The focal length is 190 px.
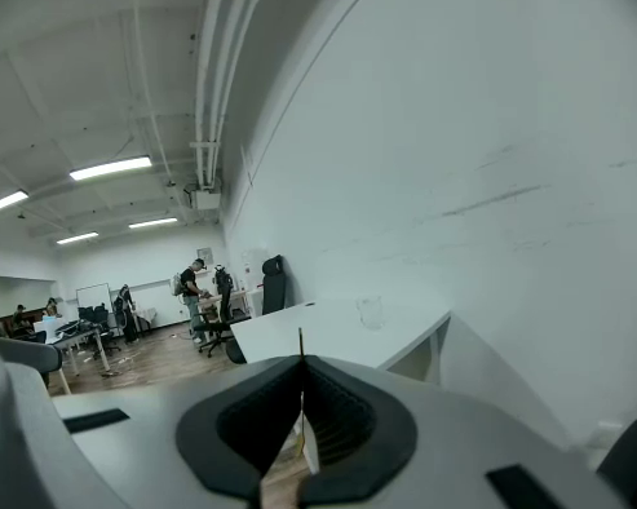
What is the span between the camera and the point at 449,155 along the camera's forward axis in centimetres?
50.8

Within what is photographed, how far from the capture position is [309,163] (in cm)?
116.6

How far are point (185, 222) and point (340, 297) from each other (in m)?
6.150

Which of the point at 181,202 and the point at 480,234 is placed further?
the point at 181,202

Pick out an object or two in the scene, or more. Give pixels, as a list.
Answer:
- spoon [300, 342]

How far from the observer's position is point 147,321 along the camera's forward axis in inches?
169.43

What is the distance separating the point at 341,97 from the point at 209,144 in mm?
2110

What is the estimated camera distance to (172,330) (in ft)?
14.875

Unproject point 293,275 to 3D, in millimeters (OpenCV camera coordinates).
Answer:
(-213, 184, 1675)

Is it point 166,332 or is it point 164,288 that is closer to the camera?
point 166,332

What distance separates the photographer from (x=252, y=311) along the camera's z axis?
207.1 centimetres

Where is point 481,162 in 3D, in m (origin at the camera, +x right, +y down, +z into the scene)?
(0.454, -0.260, 0.433)

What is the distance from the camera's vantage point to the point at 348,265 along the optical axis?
1.029 m

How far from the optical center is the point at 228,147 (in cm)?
328.9

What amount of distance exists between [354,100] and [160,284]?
6.677m

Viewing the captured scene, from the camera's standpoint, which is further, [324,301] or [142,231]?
[142,231]

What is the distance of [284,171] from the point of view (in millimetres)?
1484

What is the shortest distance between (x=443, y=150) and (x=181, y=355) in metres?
3.976
